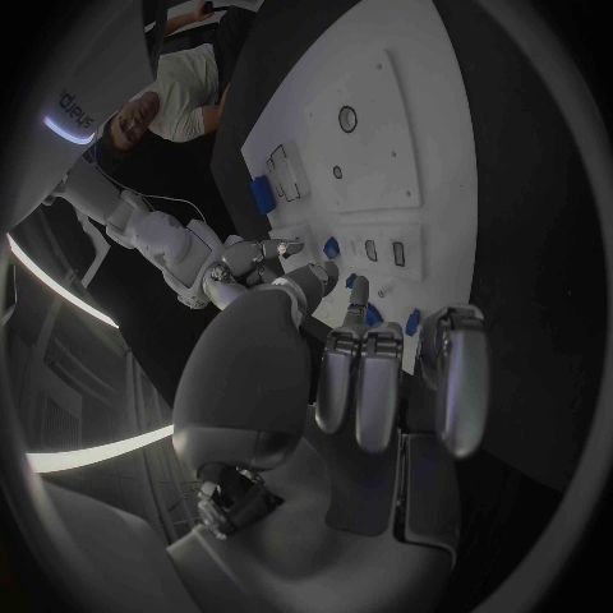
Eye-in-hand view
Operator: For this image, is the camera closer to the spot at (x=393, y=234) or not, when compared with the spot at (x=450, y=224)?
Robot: No.
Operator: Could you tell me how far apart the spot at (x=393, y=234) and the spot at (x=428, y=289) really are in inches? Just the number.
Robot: 2.5
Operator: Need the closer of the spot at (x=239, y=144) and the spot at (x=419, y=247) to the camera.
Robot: spot at (x=419, y=247)
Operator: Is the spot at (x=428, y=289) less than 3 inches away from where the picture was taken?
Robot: No.
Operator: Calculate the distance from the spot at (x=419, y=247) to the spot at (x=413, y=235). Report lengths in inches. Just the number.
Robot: 0.4
